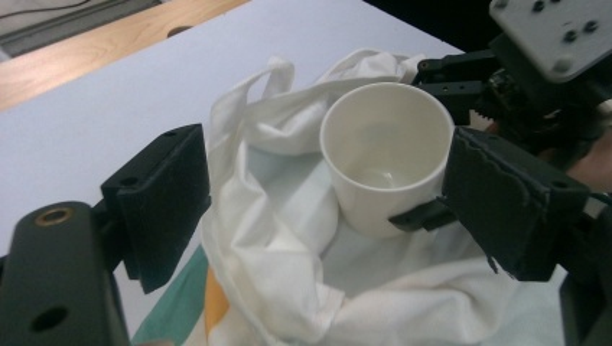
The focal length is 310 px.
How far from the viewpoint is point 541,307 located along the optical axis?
24.1cm

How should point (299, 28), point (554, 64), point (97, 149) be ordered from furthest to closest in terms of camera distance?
point (299, 28), point (97, 149), point (554, 64)

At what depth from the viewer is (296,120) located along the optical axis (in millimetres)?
221

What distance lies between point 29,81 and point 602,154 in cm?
49.3

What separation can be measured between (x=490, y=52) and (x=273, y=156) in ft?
0.548

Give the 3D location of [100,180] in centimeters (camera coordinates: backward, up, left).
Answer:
(-25.6, -0.6, 16.9)

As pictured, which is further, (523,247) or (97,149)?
(97,149)

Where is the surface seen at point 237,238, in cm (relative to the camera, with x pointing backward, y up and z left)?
(-17.3, -3.6, 3.8)

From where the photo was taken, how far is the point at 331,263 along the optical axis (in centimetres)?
23.8

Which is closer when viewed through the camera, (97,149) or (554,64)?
(554,64)

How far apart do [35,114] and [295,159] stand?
0.246 m

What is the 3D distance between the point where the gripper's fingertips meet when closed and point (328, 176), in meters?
0.141

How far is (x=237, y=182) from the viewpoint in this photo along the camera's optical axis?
7.31 inches

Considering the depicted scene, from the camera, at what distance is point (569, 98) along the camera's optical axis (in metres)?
0.156

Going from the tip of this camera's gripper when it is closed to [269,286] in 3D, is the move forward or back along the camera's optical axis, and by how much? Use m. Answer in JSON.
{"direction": "forward", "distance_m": 0.048}

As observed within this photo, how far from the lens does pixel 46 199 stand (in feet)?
0.789

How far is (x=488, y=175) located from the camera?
0.082 meters

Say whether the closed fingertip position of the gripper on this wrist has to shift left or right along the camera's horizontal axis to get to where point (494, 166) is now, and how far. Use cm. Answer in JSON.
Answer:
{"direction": "right", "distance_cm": 4.4}

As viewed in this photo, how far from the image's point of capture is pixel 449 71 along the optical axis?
0.212 metres

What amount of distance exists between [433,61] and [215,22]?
30.7 cm

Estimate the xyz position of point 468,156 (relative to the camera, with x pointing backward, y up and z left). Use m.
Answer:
(-0.090, 0.005, -0.047)

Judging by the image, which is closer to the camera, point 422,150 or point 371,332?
point 371,332

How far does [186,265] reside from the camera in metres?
0.205

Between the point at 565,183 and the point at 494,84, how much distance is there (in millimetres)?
144

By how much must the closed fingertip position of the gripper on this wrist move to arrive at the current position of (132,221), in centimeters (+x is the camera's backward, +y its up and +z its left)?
(3.7, -1.6, 4.4)

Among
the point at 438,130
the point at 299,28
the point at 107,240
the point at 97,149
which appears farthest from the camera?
the point at 299,28
